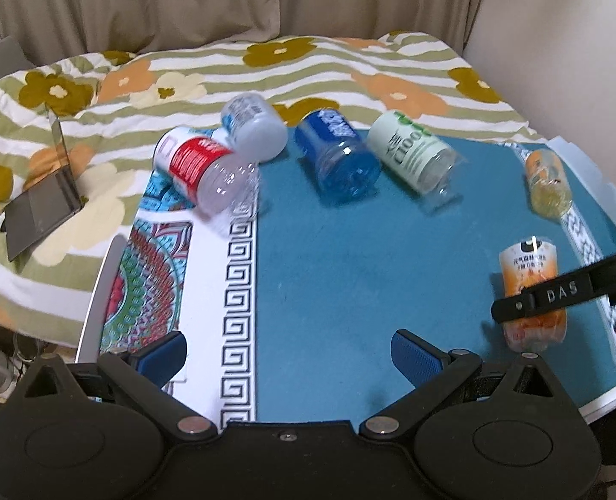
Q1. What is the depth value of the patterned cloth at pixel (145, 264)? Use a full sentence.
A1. From the look of it, the patterned cloth at pixel (145, 264) is 276 millimetres from the camera.

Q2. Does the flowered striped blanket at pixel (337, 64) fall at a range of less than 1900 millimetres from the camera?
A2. yes

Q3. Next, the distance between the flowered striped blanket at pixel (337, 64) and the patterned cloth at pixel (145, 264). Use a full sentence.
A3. Taking depth into account, the flowered striped blanket at pixel (337, 64) and the patterned cloth at pixel (145, 264) are 857 millimetres apart.

